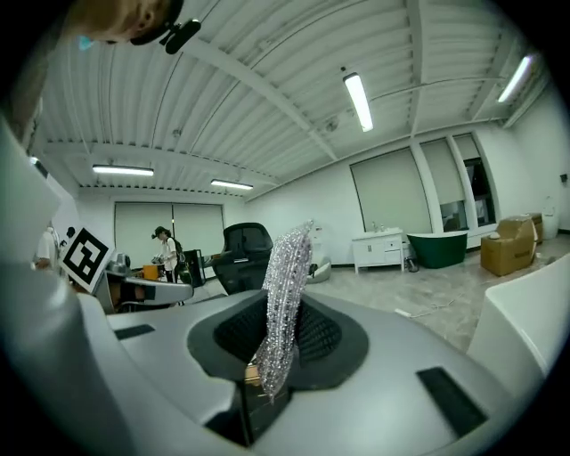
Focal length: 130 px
### Work out how far pixel (188, 202) is from the camera's viewpoint.
roughly 3.6 meters

### Let me know the depth of pixel (331, 265).
roughly 3.3 meters

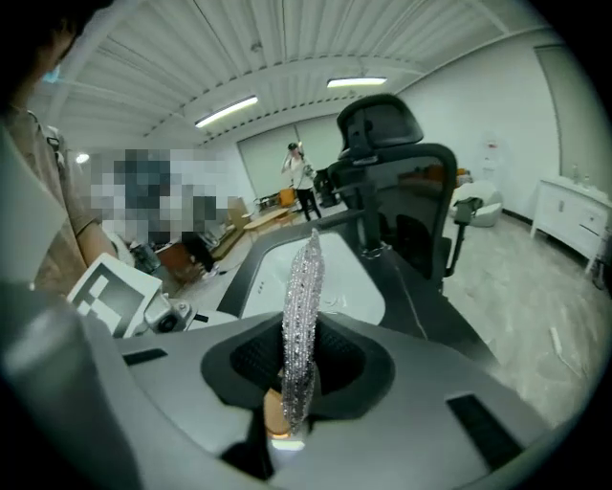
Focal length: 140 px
### Work out how far pixel (404, 243) is from the camera's viewpoint.
roughly 0.6 meters

### Let me know the depth of pixel (276, 206).
roughly 4.1 meters

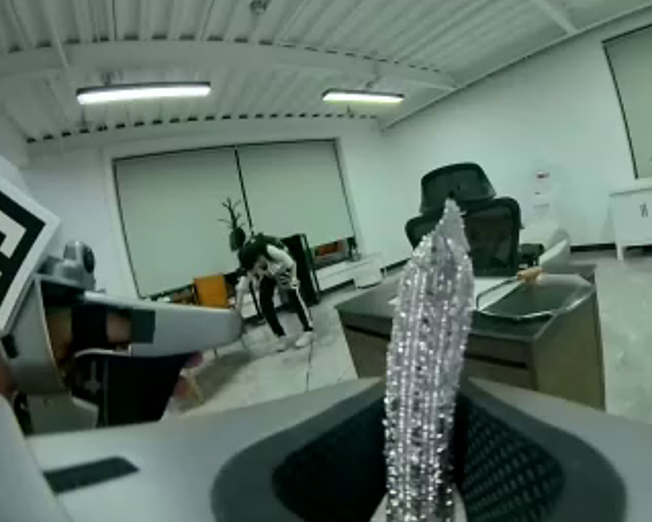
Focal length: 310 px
### Work out how far pixel (422, 46) is from the camera's viewpoint.
roughly 2.9 meters

### Let me know the depth of pixel (612, 117).
roughly 2.2 meters

